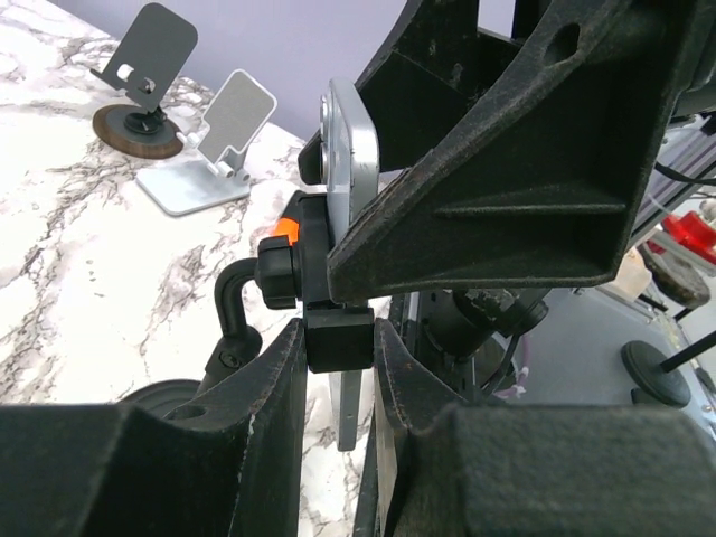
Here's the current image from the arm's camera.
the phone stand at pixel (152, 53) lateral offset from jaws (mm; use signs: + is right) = -206
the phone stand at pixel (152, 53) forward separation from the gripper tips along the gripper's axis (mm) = 375
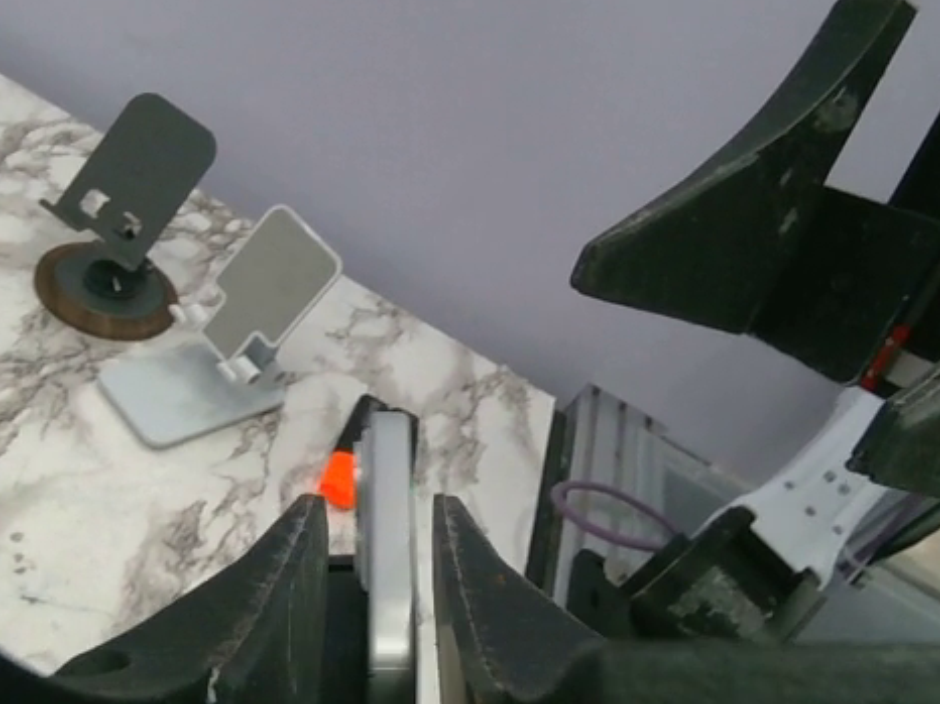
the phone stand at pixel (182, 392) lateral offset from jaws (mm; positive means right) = -140
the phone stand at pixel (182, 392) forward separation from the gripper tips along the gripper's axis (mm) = 249
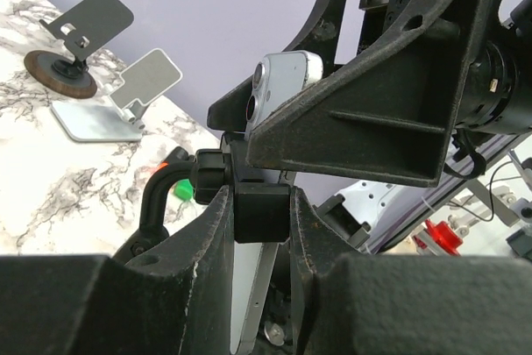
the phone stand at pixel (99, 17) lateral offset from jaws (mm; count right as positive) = -235
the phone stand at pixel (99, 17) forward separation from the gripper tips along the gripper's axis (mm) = 352
